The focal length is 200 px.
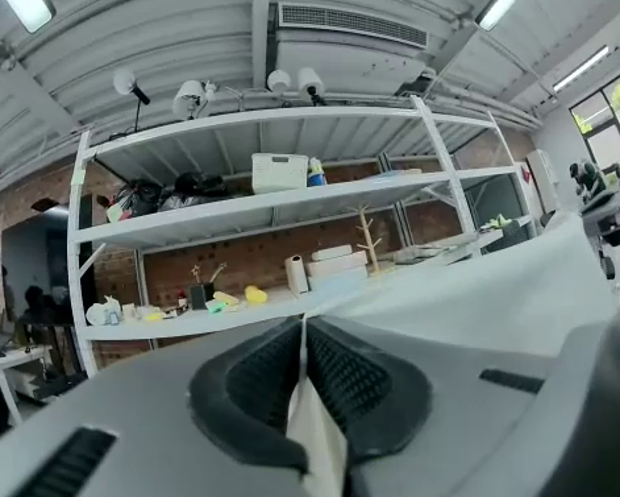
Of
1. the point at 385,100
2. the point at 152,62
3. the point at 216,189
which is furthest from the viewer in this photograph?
the point at 385,100

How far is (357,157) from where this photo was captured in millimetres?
1463

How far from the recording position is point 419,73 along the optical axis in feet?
4.157

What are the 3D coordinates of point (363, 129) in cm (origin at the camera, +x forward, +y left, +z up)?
(106.7, -34.2, 72.1)

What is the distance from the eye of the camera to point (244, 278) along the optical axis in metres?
1.285

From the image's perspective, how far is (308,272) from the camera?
0.858 metres

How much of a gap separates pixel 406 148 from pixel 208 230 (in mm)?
1615

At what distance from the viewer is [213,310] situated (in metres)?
0.727

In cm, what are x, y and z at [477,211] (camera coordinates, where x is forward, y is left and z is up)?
(163.6, -167.3, 31.7)

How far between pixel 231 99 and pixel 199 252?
1218mm

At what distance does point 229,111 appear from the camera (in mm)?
1371

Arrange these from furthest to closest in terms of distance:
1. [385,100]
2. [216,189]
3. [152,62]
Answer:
[385,100] > [152,62] > [216,189]

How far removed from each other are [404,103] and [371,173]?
96.5cm

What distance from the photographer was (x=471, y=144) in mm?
1905

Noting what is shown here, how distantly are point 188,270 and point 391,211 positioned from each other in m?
1.581

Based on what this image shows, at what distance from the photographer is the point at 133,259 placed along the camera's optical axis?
1.107 metres

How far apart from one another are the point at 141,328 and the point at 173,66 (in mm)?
1879

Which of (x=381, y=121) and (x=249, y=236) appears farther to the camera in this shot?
(x=249, y=236)

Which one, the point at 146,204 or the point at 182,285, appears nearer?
the point at 146,204

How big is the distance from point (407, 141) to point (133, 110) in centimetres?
228.2

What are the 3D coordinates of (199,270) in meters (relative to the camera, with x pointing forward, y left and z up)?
(1.225, 0.736, -0.165)

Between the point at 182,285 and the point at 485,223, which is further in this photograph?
the point at 485,223

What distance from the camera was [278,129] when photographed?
35.49 inches
